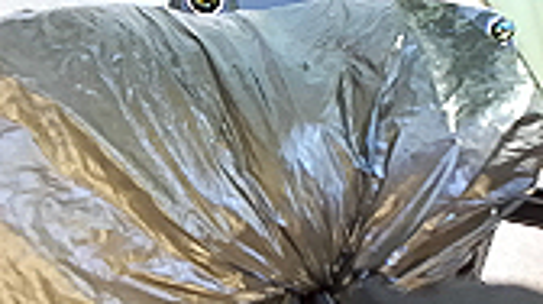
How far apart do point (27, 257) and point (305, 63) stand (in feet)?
0.489

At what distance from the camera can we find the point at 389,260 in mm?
125

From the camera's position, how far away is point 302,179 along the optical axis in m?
0.122

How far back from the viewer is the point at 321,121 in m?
0.128

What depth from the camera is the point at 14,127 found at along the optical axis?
131 mm

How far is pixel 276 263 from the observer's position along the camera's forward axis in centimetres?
12.0

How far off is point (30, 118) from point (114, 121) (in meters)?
0.037

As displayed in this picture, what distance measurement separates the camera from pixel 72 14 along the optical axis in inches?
5.82

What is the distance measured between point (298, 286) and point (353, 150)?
62 millimetres

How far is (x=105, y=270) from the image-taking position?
12.2 cm

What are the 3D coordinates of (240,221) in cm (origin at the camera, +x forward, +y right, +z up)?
(12.1, -1.3, -2.9)

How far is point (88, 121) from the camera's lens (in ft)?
0.441

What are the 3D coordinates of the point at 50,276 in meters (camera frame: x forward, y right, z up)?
(0.122, -0.092, -0.052)

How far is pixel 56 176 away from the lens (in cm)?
13.0

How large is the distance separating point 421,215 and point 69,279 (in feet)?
0.489

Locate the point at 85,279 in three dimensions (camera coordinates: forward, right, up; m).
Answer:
(0.122, -0.078, -0.053)

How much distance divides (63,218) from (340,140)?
0.124m

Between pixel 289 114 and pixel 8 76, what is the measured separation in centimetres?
12.7
